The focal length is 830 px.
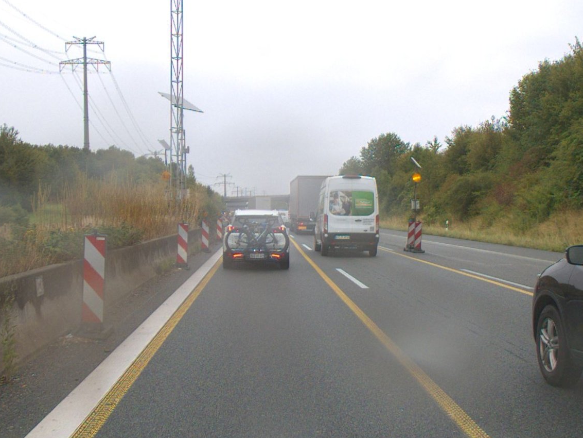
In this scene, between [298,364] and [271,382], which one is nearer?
[271,382]

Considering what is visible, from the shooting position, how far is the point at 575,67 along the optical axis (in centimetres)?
5981

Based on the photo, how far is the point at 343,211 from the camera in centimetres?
2891

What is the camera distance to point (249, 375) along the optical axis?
7759 mm

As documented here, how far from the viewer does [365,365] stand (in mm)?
8378

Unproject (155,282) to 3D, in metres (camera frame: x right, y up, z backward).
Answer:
(-2.92, -1.30, -17.84)

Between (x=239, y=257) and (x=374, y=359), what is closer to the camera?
(x=374, y=359)

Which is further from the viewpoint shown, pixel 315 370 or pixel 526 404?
pixel 315 370

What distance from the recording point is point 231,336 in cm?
1036

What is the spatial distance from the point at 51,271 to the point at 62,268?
0.53 meters

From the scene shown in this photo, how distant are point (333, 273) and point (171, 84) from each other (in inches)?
756

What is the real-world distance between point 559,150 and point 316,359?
157ft

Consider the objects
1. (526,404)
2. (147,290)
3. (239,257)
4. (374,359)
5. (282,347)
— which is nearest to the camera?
(526,404)

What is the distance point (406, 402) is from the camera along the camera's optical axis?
6.81 metres

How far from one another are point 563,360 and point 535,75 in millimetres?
61450

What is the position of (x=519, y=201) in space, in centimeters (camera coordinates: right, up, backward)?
(1468, 106, -5373)

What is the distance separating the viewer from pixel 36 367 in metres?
8.04

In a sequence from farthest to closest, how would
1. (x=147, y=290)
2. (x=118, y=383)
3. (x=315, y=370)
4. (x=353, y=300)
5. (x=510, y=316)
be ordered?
(x=147, y=290)
(x=353, y=300)
(x=510, y=316)
(x=315, y=370)
(x=118, y=383)

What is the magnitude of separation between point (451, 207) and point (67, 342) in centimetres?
6223

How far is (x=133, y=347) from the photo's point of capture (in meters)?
9.44

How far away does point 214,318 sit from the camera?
12.1 metres

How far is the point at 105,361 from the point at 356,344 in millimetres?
2971

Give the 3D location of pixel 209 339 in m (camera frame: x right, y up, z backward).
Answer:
(-0.99, -1.38, -10.03)
